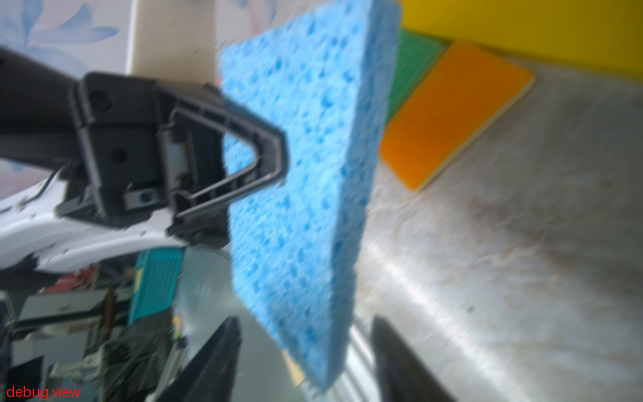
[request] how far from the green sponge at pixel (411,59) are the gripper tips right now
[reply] 25.5 centimeters.
